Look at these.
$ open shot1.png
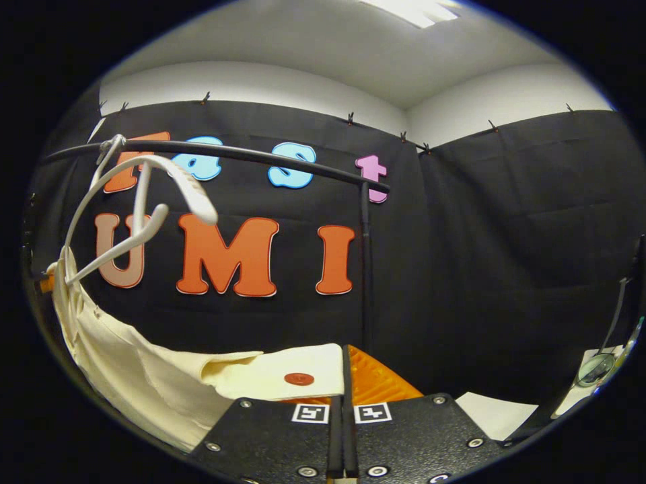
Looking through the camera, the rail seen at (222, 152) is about 23 centimeters away.
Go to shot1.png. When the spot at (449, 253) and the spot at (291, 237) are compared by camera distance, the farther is the spot at (449, 253).
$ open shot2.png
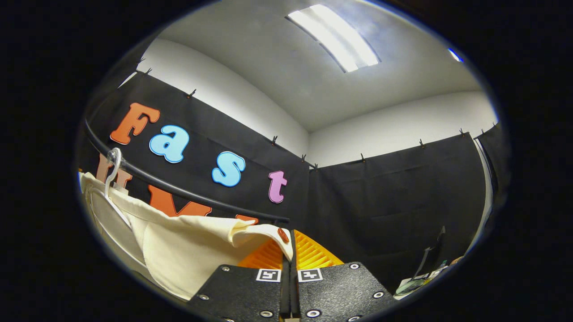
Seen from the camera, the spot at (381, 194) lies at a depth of 98 centimeters.
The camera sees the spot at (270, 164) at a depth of 115 centimeters.
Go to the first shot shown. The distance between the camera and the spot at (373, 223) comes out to 99 centimeters.
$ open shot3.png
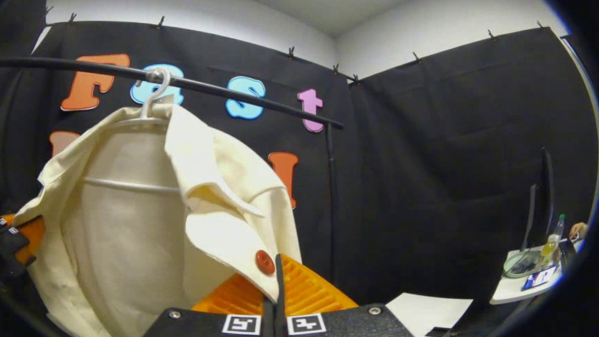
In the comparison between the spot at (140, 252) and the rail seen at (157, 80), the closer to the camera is the spot at (140, 252).
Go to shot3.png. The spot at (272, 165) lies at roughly 104 centimeters from the camera.
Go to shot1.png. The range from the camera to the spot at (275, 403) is 7 centimeters.
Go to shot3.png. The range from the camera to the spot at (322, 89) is 136 centimeters.
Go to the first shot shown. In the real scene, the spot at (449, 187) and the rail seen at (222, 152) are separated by 127 centimeters, point to point.
